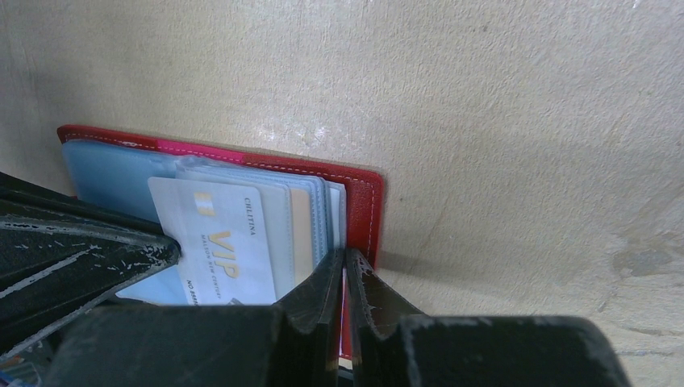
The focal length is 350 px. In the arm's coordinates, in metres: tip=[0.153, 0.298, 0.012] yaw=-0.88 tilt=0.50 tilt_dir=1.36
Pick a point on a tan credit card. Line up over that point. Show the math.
Tan credit card: at (302, 249)
Spot straight below the gripper: (348, 252)
Gap right in the picture: about -0.017 m
Gap up in the picture: about 0.003 m
Picture right, in the arm's axes = (cos(yaw), sin(yaw)) = (cos(-0.88), sin(-0.88)) = (0.637, -0.771)
Picture up, in the arm's axes = (-sin(yaw), cos(yaw)) = (0.771, 0.637)
Move = gap right * picture right + gap up * picture up = -0.017 * (0.637, -0.771) + 0.003 * (0.771, 0.637) = (-0.009, 0.015) m
Target = tip + move = (0.153, 0.298) + (-0.009, 0.015) = (0.144, 0.313) m
Length of the move = sqrt((-0.009)^2 + 0.015^2) = 0.017 m
Already lined up (within 0.02 m)? 0.017 < 0.02, so yes
